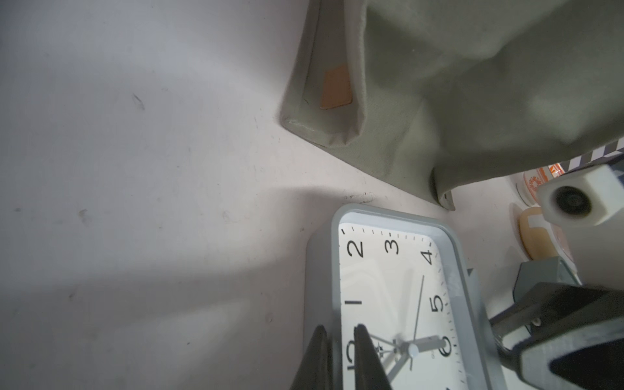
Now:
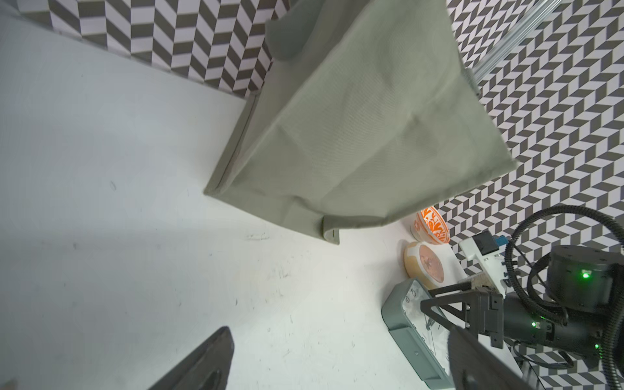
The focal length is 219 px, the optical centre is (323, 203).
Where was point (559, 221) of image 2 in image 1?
out of view
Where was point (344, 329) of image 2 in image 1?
hidden
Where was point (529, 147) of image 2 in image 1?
out of view
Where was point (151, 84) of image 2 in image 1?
out of view
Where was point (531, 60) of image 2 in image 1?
out of view
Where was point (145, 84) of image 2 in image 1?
out of view
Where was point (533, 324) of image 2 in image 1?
moved
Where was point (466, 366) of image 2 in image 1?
on the gripper
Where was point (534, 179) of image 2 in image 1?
out of view
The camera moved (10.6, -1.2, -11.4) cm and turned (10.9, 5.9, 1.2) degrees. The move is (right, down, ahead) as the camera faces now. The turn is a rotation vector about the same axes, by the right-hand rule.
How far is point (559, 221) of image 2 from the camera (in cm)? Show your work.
Same point in image 1: out of view, so can't triangulate
Estimated depth ~ 53.7 cm
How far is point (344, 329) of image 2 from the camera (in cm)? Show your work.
Same point in image 1: hidden, so can't triangulate
Estimated depth ~ 31.5 cm
